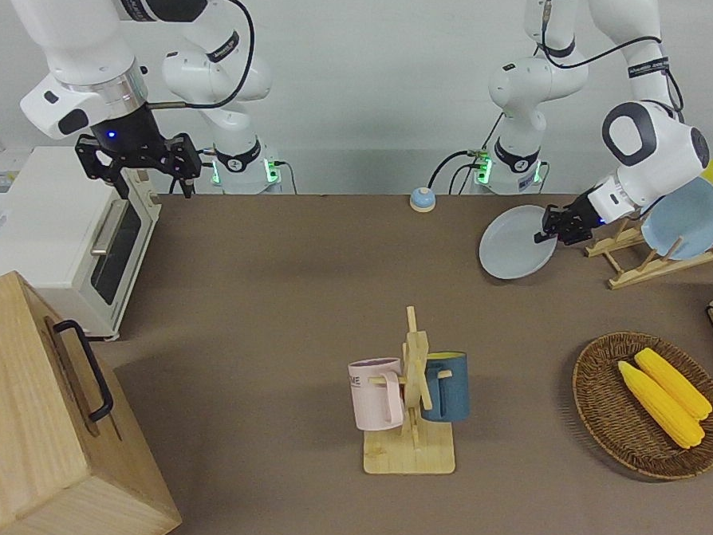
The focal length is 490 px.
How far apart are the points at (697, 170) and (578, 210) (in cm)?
20.8
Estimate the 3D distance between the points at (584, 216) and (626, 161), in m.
0.13
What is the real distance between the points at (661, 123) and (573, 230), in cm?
25.8
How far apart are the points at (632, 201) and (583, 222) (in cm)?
9.9
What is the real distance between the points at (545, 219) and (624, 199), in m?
0.16
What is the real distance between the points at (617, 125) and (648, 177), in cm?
10.6
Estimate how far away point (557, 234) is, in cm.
104.8
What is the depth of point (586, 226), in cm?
97.1
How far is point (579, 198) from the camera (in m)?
0.97
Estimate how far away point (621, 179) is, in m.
0.89
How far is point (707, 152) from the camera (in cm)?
82.7
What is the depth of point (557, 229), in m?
1.02
